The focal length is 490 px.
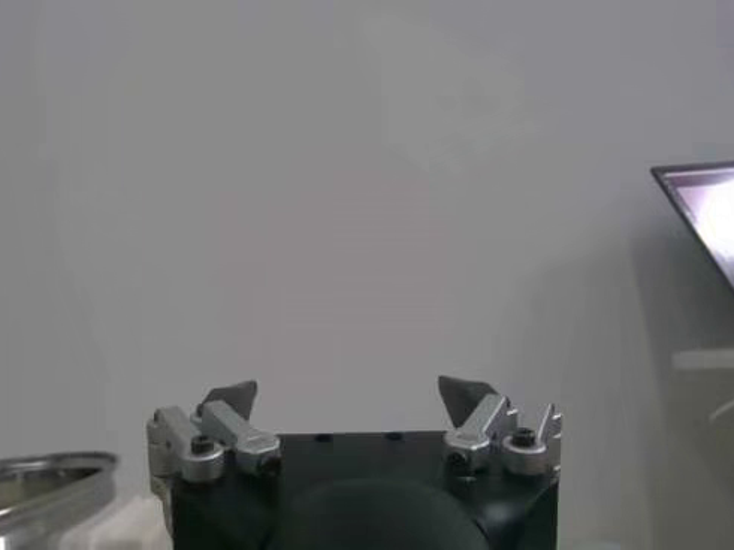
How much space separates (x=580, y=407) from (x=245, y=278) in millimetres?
466

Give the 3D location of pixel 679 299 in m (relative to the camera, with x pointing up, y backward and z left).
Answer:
(-0.034, -0.696, -0.427)

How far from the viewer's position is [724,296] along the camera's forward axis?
27.84 inches

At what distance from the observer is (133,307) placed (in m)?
0.614

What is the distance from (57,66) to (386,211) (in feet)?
1.559

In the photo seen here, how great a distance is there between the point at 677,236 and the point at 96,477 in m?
0.756

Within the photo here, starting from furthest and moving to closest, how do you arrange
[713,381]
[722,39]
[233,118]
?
[722,39] → [233,118] → [713,381]

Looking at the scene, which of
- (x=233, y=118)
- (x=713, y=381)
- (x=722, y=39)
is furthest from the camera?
(x=722, y=39)

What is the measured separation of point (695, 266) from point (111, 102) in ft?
2.710

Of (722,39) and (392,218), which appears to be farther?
(722,39)

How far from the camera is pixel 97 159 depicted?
63.1 centimetres

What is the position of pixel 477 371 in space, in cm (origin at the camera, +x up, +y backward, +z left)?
(-12.4, -64.2, -14.1)

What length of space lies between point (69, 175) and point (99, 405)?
304 mm

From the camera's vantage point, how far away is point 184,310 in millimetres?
619

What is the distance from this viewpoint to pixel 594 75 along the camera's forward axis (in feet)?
2.395

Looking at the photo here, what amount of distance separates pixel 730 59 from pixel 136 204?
887mm

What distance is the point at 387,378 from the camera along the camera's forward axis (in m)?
0.628

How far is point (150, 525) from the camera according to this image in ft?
0.875

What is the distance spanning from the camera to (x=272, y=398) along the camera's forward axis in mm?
614

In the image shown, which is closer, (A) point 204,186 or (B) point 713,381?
(B) point 713,381

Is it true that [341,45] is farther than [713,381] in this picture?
Yes

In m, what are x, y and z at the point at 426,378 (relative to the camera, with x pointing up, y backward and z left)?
(-0.132, -0.631, -0.075)

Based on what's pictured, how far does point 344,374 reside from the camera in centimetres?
63.3
